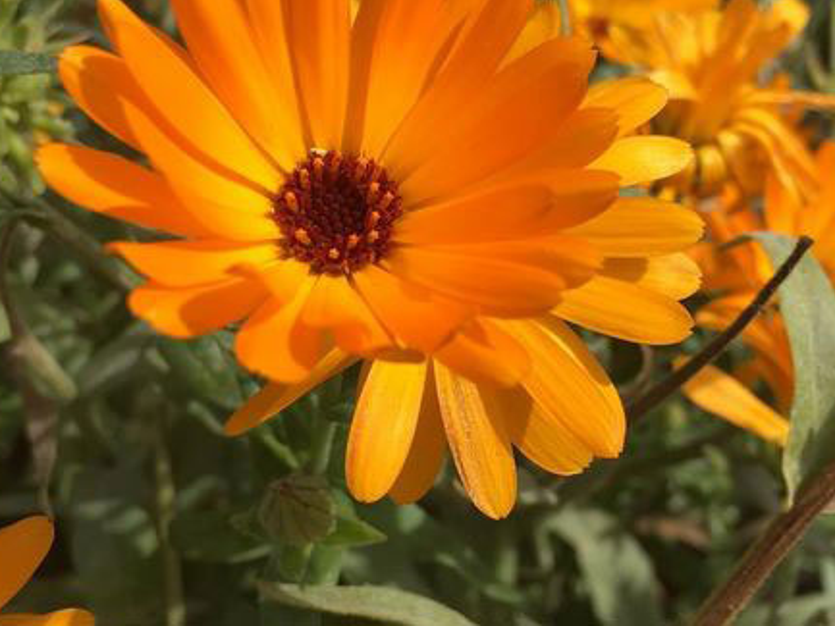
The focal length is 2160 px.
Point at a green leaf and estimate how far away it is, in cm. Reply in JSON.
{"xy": [814, 368], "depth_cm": 22.9}
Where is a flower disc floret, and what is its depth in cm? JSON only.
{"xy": [336, 212], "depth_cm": 22.2}
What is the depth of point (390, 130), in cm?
22.5
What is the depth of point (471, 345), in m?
0.184
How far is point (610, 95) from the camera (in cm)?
21.2
